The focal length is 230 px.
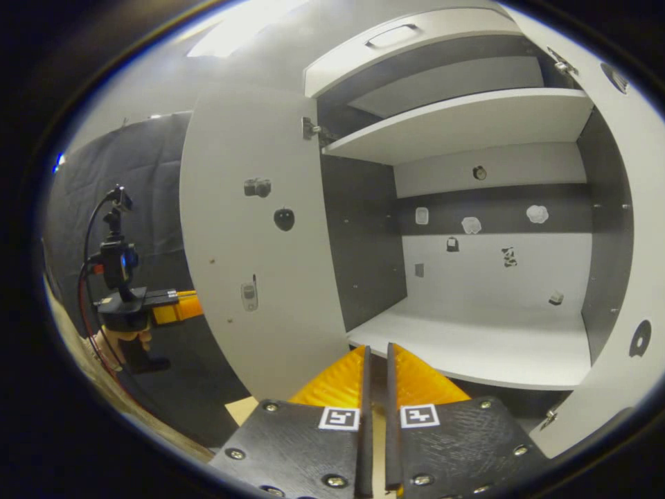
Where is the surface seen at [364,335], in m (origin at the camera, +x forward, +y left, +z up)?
(0.453, -0.063, -0.215)

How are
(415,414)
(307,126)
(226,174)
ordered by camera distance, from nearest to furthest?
1. (415,414)
2. (226,174)
3. (307,126)

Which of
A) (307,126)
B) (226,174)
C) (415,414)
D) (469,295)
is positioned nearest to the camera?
(415,414)

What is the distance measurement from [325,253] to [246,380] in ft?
1.052

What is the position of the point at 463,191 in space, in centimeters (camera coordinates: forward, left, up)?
(45.1, -30.8, 16.3)

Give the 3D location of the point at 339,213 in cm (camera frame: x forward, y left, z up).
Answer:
(47.3, -1.4, 8.7)

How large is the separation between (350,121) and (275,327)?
54.6 cm

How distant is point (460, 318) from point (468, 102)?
496 millimetres

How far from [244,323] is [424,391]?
12.73 inches

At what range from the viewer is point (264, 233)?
0.359 meters

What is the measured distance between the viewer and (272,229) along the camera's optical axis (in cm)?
36.8

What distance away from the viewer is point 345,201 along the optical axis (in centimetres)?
48.1

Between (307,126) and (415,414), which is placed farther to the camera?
(307,126)

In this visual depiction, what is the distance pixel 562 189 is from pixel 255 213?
0.596m

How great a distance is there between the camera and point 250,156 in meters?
0.333

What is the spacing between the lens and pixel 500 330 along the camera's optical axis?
332mm

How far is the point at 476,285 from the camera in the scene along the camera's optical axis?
464 millimetres

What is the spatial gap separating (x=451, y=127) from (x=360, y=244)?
34.6cm

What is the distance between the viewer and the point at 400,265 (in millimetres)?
611

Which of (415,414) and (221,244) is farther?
(221,244)

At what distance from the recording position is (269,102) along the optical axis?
0.338 m

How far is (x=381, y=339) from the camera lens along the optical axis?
422 mm

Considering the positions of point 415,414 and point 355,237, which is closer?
point 415,414
